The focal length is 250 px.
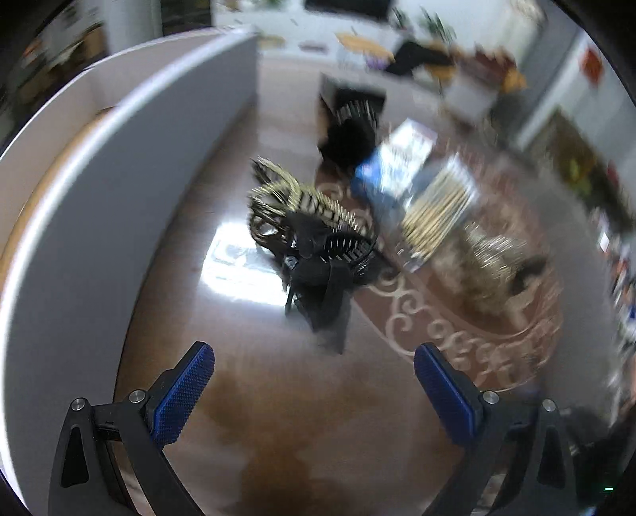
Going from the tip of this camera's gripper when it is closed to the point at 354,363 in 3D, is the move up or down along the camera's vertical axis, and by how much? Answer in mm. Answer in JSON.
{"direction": "down", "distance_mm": 22}

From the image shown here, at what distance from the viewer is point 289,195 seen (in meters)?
0.166

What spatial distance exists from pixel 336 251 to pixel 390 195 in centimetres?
6.7

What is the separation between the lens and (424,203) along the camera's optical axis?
0.178 metres

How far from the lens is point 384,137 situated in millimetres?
246

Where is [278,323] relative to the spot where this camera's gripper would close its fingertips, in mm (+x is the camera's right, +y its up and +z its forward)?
(-21, 4, 23)

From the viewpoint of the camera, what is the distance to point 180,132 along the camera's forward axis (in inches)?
5.97

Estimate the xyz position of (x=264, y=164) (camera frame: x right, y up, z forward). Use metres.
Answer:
(-0.041, 0.097, 0.195)

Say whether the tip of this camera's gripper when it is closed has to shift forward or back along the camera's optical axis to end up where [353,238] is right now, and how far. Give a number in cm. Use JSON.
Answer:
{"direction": "forward", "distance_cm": 2.7}

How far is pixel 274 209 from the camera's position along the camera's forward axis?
15.7cm

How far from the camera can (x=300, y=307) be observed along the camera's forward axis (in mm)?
159

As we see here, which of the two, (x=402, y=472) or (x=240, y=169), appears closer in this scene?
(x=402, y=472)

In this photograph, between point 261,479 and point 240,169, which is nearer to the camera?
point 261,479

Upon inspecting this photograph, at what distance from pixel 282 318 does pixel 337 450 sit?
0.095 m

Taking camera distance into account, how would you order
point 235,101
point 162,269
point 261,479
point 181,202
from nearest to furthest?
point 261,479 → point 162,269 → point 181,202 → point 235,101

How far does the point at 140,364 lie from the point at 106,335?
0.102 ft

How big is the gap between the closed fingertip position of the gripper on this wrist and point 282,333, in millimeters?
28

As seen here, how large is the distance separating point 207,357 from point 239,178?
0.154 meters

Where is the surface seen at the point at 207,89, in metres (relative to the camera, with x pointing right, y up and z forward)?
(-0.094, 0.168, 0.159)

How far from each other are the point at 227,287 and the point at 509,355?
0.249 m

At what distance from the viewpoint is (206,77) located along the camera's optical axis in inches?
5.86

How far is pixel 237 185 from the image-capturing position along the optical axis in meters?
0.192

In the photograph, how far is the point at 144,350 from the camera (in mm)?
133

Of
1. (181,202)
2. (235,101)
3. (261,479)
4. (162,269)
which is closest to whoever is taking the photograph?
(261,479)

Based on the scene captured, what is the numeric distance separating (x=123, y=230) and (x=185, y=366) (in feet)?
0.338

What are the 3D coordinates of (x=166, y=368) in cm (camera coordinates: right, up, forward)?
(-9.4, -6.1, 13.2)

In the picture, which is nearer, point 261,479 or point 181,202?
point 261,479
